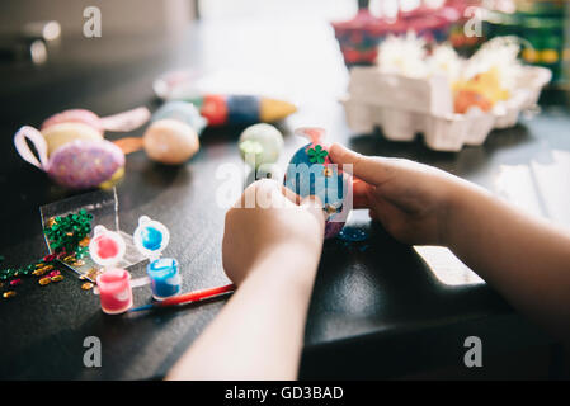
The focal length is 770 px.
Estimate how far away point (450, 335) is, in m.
0.419
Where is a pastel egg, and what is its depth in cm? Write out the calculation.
Location: (85, 163)
Edge pixels: (48, 170), (123, 156)
Size in pixels = √((123 − 48)² + (170 − 156)²) = 76 px
Actual size ≈ 5.4 cm
Depth = focal length × actual size ÷ size in pixels = 770 × 5.4 ÷ 76 = 54.7 cm
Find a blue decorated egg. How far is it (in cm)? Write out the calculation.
Location: (319, 179)
Edge pixels: (298, 130), (339, 231)
Size in pixels = √((339 − 298)² + (231 − 130)²) = 109 px
Actual size ≈ 6.6 cm
Depth = focal length × actual size ÷ size in pixels = 770 × 6.6 ÷ 109 = 46.6 cm
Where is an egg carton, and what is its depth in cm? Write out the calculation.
Location: (433, 107)
Edge pixels: (344, 107), (535, 107)
Size in pixels = 535 − 344 = 191 px
Actual size ≈ 15.7 cm
Depth = focal length × actual size ÷ size in pixels = 770 × 15.7 ÷ 191 = 63.3 cm
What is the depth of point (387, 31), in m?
0.733
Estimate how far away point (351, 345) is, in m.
0.406
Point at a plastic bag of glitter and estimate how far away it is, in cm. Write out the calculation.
Location: (99, 217)
Edge pixels: (64, 199), (123, 268)
Size in pixels = √((123 − 64)² + (268 − 199)²) = 91 px
Actual size ≈ 6.0 cm
Depth = focal length × actual size ÷ size in pixels = 770 × 6.0 ÷ 91 = 50.8 cm
